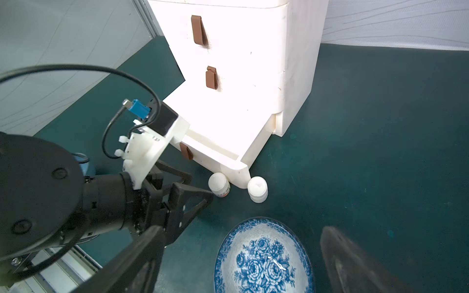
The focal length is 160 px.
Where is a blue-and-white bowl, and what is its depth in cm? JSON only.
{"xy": [262, 261], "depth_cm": 23.4}
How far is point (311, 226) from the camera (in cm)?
26.4
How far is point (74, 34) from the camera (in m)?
0.576
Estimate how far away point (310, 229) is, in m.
0.262
